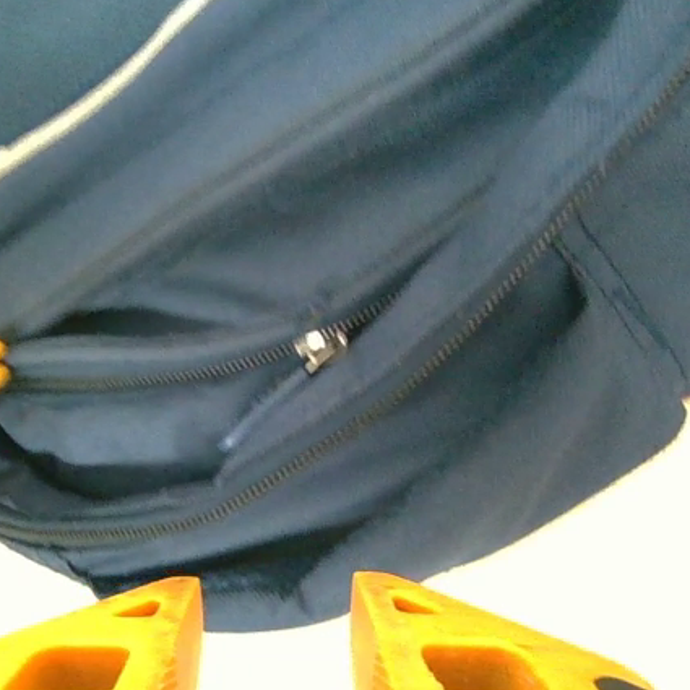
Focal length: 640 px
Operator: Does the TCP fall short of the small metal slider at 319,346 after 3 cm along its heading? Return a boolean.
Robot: true
